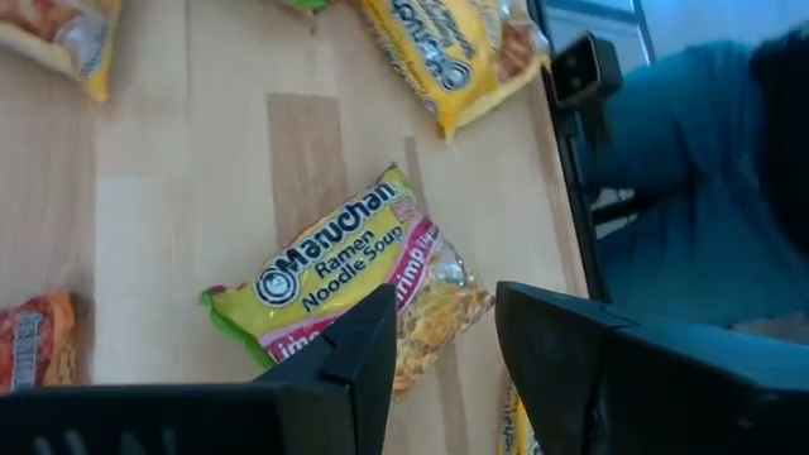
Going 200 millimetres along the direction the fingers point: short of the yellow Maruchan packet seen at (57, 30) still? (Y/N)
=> N
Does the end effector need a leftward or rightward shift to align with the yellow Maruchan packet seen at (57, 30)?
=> Left
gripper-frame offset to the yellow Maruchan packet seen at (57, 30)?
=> Left: 173 millimetres; up: 79 millimetres; forward: 111 millimetres
